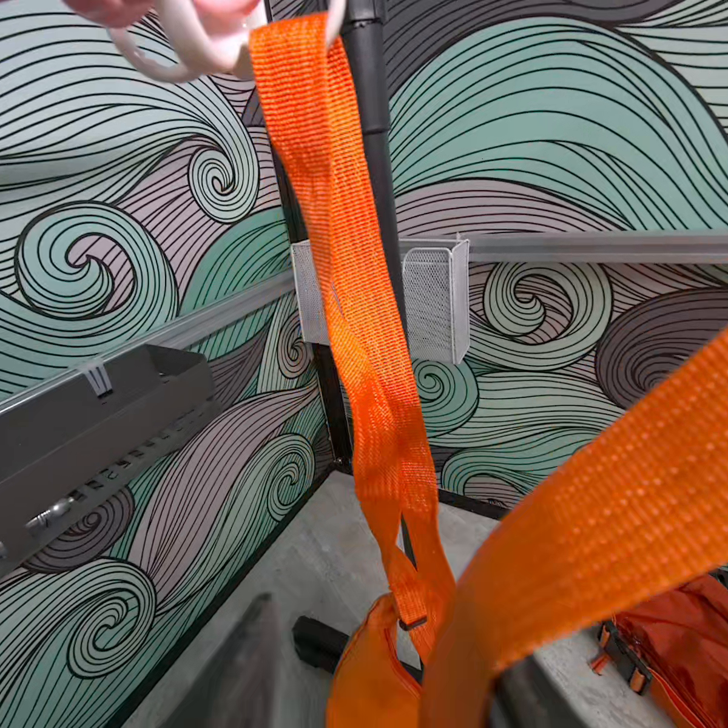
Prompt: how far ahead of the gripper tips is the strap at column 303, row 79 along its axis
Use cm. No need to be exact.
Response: Ignoring sideways offset, the strap at column 303, row 79 is ahead of the fingertips along the tool axis by 9 cm.

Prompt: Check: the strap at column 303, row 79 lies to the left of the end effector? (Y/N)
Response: Y

